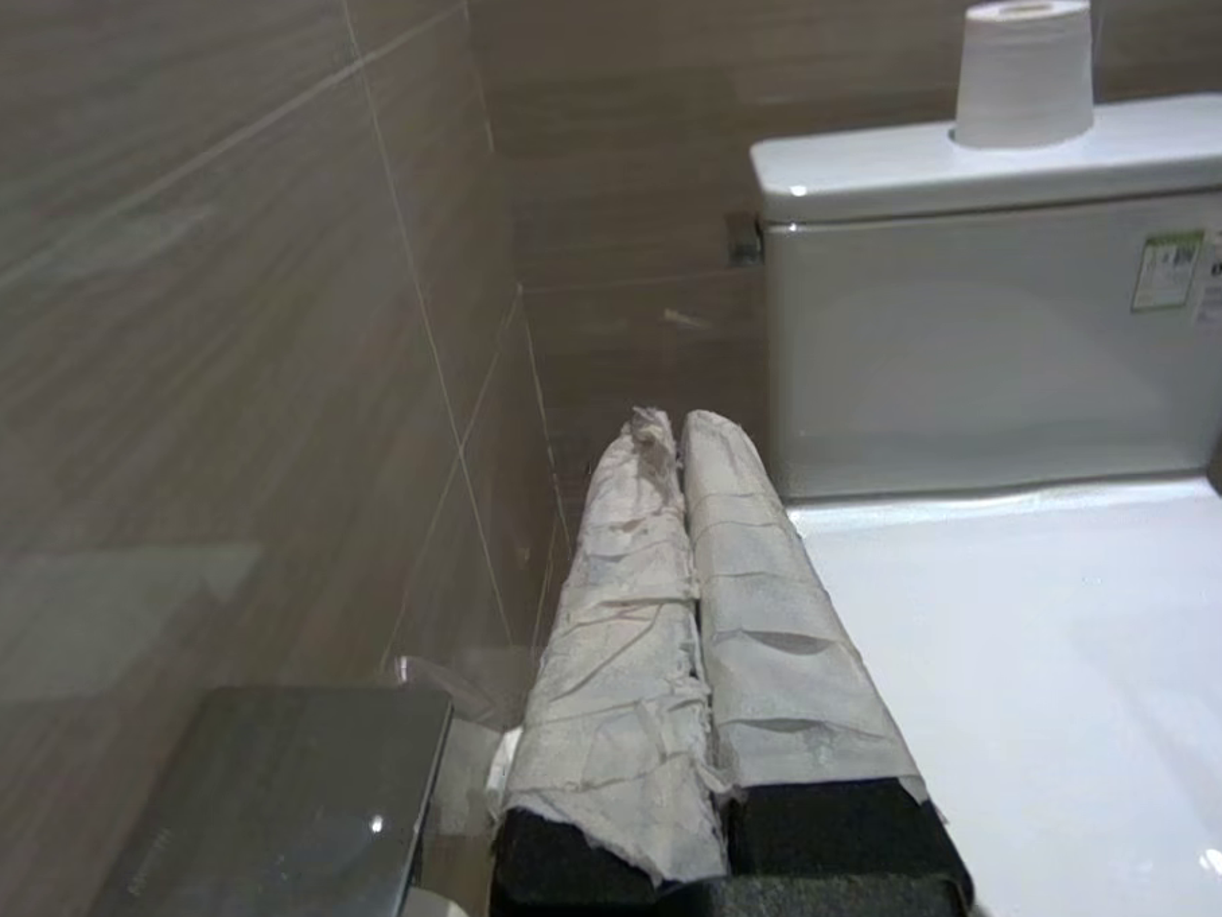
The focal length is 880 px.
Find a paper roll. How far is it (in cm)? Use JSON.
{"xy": [1023, 76], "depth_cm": 67.1}
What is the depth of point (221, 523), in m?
0.38
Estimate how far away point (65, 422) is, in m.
0.29
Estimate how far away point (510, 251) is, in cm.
98.4
